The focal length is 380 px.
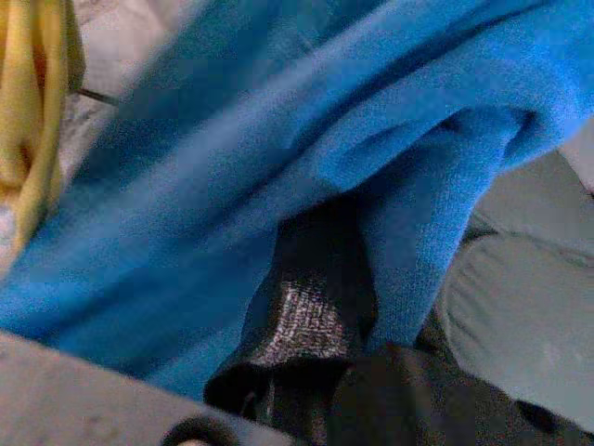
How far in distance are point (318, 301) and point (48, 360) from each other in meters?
0.041

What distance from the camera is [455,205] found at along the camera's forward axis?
0.236ft

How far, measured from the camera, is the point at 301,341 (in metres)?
0.060

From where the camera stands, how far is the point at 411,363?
55 mm

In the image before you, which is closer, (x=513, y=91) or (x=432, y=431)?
(x=432, y=431)

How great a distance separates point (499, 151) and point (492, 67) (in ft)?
0.053

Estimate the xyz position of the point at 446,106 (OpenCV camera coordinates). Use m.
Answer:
(0.028, -0.021, 0.069)

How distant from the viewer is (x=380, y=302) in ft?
0.231

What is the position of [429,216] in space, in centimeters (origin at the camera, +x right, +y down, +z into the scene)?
(2.5, 0.0, 7.2)

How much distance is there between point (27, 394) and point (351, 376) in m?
0.046

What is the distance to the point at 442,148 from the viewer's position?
0.074m

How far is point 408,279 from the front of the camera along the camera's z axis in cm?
7.0

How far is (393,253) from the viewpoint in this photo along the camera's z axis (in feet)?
0.239

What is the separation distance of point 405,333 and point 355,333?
12 mm

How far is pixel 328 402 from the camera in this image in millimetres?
63

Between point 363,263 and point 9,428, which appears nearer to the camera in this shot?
point 9,428

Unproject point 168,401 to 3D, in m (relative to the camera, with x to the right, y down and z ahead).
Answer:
(-0.020, 0.028, 0.056)

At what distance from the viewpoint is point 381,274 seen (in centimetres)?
7.2

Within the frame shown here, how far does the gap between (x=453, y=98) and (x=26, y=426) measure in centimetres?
8.3

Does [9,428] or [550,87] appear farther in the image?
[550,87]

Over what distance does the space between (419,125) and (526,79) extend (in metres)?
0.020
